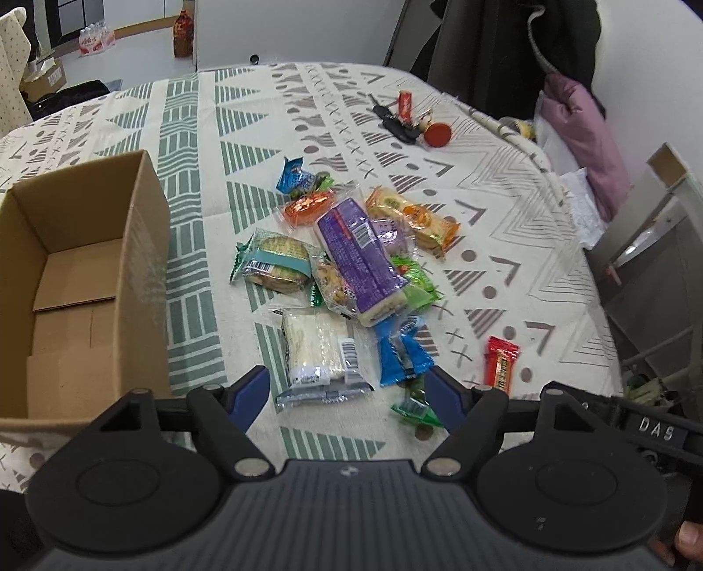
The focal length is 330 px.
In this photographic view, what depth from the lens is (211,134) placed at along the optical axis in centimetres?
36.1

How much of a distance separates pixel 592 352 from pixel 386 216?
0.28 m

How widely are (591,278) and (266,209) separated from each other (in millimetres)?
410

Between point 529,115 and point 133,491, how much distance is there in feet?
2.65

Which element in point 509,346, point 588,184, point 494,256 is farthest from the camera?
point 588,184

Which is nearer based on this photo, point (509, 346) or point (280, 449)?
point (280, 449)

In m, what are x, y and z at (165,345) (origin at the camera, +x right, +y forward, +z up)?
(-0.126, 0.200, -0.036)

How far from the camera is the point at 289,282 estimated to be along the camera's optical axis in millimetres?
266

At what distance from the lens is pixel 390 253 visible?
11.70 inches

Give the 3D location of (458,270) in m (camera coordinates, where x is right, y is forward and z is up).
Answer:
(0.115, 0.325, 0.024)

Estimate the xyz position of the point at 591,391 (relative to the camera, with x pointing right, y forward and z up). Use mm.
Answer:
(270, 275, -109)

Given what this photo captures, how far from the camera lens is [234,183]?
0.32 m

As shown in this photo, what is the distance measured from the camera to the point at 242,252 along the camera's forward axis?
0.27 m

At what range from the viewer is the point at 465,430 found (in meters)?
0.07

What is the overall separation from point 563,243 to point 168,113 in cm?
58.0

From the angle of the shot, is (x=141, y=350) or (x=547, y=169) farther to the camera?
(x=547, y=169)

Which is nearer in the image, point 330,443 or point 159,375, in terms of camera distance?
point 159,375

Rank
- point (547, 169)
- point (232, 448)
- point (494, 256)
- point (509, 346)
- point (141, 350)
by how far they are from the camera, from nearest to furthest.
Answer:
point (232, 448) < point (141, 350) < point (509, 346) < point (494, 256) < point (547, 169)

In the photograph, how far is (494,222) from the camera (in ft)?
1.23

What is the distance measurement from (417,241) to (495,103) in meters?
0.46

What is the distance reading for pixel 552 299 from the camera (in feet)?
1.07

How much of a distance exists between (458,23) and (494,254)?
0.52m

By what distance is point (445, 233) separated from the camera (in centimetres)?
32.4
